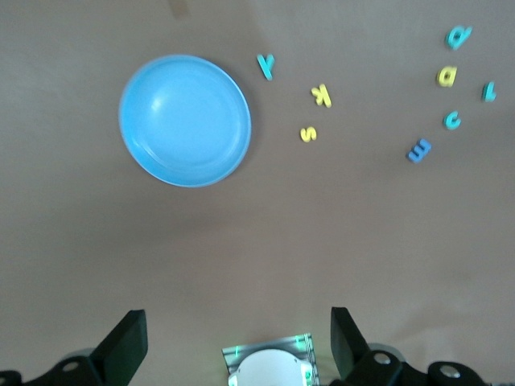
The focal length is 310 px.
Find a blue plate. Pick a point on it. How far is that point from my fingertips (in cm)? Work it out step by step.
Where the fingertips would meet: pixel (240, 314), depth ≈ 16.4 cm
Blue plate: pixel (185, 114), depth ≈ 48.8 cm
Ahead = object depth - fingertip depth = 48.8 - 16.4 = 32.4 cm
Right of the fingertips ≈ -10.7 cm
Down from the fingertips ≈ -19.1 cm
Total distance = √(ahead² + right² + down²) = √(32.4² + (-10.7)² + (-19.1)²) = 39.1 cm
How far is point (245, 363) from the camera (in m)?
0.660
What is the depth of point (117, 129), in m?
0.497
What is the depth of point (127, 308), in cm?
61.6
